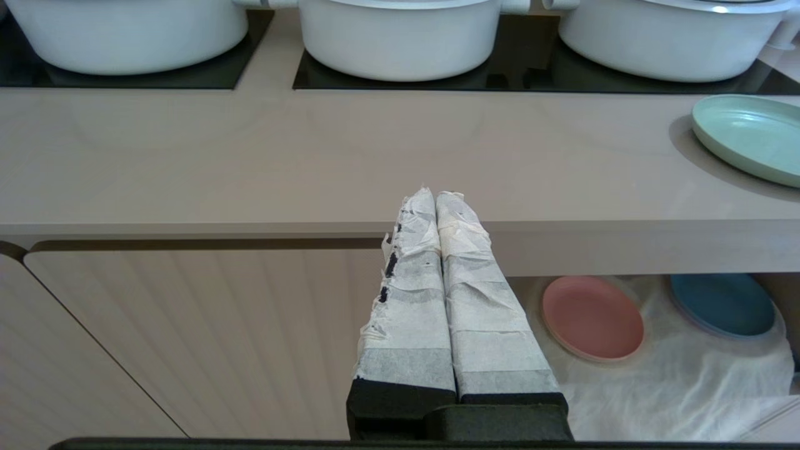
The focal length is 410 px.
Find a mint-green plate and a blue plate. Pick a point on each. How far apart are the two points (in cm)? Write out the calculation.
Mint-green plate: pixel (748, 139), depth ≈ 53.1 cm
Blue plate: pixel (721, 305), depth ≈ 82.3 cm
Difference in the image plane ≈ 33.7 cm
Depth difference = 82.3 − 53.1 = 29.2 cm
Distance = √(difference in the image plane² + depth difference²) = √(33.7² + 29.2²) = 44.6 cm
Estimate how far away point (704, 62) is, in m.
0.60
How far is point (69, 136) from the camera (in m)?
0.49
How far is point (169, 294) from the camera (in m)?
0.46
